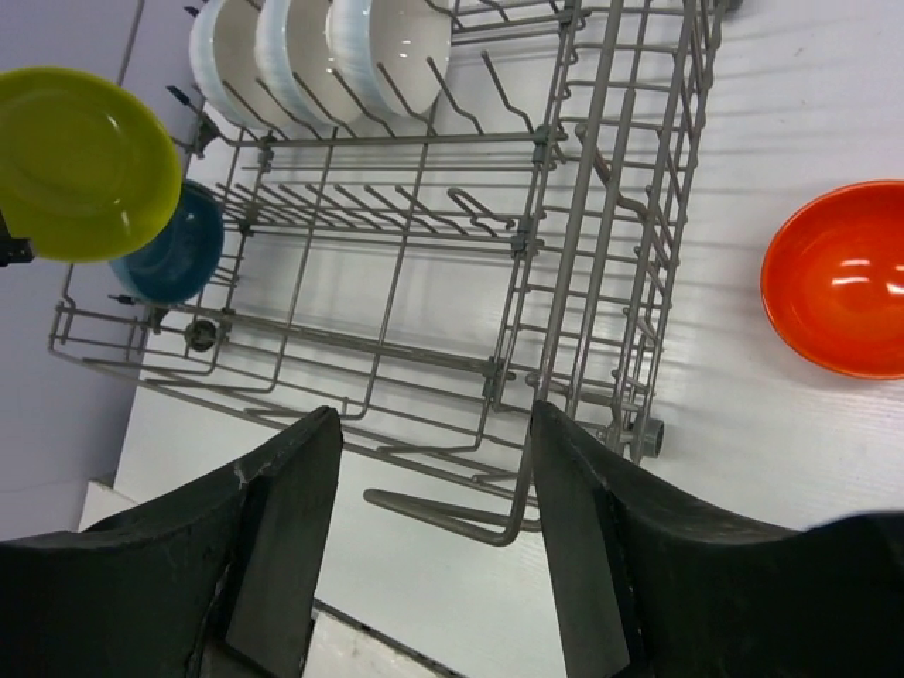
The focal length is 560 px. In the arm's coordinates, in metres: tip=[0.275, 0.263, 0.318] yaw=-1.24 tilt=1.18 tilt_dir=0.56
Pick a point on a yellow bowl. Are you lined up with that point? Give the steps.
Yellow bowl: pixel (89, 161)
Spot straight below the gripper: (645, 454)
Error right in the image ≈ -0.276 m
Error up in the image ≈ 0.181 m
Image right, in the arm's axes = (cos(yaw), sin(yaw)) = (cos(-1.24), sin(-1.24)) = (0.325, -0.946)
Image up, in the arm's axes = (-sin(yaw), cos(yaw)) = (0.946, 0.325)
Move = error right × image right + error up × image up = -0.276 × (0.325, -0.946) + 0.181 × (0.946, 0.325) = (0.082, 0.320) m
New position = tip + move = (0.275, 0.263) + (0.082, 0.320) = (0.357, 0.583) m
Distance to move = √(0.082² + 0.320²) = 0.330 m
Lined up (within 0.02 m)? 0.330 ≥ 0.02, so no
